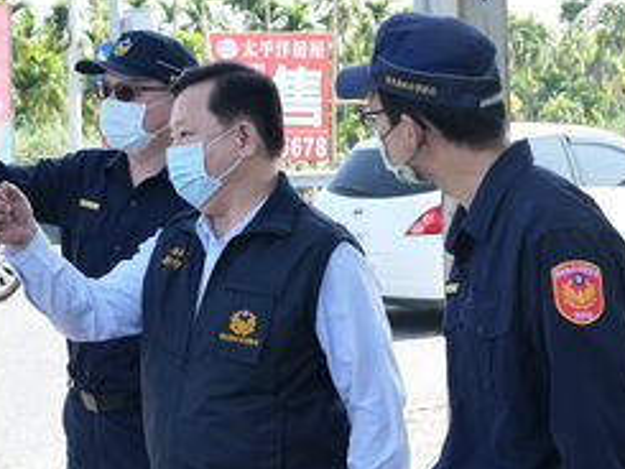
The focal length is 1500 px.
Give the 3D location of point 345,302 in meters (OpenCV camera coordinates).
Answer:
(0.06, 0.13, 2.87)

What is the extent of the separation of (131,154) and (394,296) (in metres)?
7.22

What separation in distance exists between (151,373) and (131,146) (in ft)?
3.47

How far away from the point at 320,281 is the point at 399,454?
36 centimetres

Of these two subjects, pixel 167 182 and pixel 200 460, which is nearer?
pixel 200 460

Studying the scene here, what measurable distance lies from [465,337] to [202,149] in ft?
2.69

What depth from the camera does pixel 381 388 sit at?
2.86 m

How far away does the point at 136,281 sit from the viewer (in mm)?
3413

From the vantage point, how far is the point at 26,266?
3275 millimetres

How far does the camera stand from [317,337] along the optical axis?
9.47 ft

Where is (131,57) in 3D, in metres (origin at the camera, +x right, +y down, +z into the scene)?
(-0.48, -0.47, 3.96)

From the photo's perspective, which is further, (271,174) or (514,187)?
(271,174)

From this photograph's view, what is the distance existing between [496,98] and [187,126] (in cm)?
76

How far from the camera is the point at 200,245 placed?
10.1 feet

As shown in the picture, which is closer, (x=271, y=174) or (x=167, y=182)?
(x=271, y=174)

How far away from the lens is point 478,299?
8.06 feet

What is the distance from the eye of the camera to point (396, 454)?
2845mm

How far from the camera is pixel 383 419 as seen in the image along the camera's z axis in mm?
2849

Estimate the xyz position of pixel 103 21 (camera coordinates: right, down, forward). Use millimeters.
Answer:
(-6709, -6857, 47862)

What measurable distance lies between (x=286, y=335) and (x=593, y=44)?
61.5 m

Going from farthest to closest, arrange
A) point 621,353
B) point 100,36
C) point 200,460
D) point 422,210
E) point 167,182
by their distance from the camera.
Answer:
point 100,36 > point 422,210 > point 167,182 > point 200,460 > point 621,353

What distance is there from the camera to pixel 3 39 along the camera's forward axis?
101 ft

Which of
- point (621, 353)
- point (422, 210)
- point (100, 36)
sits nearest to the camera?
point (621, 353)
